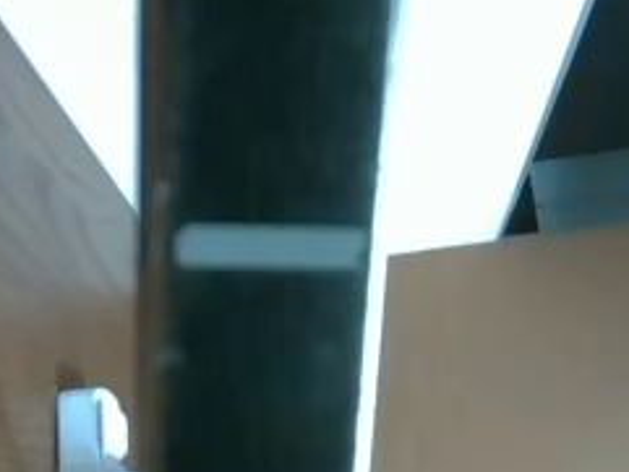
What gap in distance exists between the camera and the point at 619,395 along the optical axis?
0.895 meters

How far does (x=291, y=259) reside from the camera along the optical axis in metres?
0.048

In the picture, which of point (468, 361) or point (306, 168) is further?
point (468, 361)

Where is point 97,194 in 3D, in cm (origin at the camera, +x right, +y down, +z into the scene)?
(-17.3, -3.3, 66.7)

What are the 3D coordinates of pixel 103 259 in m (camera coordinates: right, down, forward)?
(-0.168, 0.019, 0.659)

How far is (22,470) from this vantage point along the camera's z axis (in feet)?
1.432

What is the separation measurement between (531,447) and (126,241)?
0.467 metres

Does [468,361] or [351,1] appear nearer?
[351,1]

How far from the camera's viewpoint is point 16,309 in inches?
18.38

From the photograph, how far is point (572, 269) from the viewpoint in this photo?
94.5cm

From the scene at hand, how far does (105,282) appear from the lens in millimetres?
658

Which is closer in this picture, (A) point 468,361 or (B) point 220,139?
(B) point 220,139

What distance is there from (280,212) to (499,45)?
627 mm

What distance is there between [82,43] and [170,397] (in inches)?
20.78

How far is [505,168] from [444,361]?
21.8 centimetres

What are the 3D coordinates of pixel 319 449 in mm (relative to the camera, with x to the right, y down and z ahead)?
(0, 13, 50)

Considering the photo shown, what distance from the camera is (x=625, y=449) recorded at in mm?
877

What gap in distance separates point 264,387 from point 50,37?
1.732 feet

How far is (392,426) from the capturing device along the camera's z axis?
906 millimetres

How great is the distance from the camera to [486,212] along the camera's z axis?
938mm
